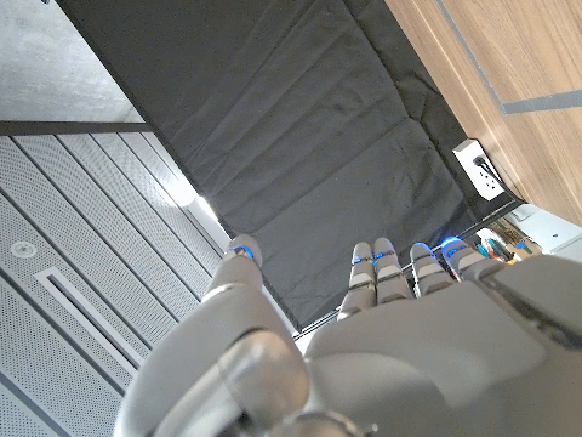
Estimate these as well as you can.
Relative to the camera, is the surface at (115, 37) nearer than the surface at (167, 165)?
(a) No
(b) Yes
b
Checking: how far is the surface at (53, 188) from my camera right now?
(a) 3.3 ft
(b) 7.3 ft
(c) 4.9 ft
c
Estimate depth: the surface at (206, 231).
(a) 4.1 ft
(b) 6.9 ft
b
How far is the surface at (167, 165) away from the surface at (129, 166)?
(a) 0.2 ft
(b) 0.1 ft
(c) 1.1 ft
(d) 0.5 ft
c
